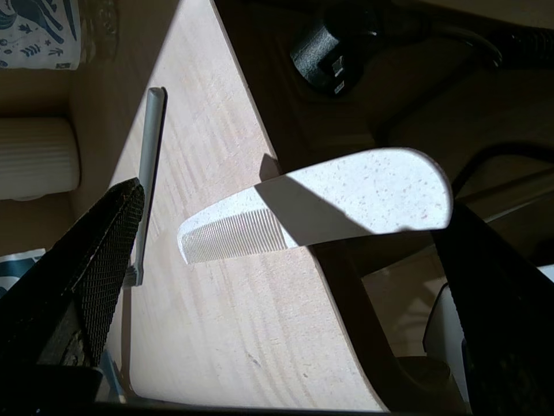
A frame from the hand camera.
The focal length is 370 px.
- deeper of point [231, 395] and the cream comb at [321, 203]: point [231, 395]
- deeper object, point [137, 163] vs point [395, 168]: point [137, 163]
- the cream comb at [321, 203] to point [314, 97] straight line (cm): 8.3
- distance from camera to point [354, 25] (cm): 17.0
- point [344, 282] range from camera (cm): 15.2
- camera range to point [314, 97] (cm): 18.8
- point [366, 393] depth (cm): 14.3
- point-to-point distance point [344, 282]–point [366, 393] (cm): 4.2
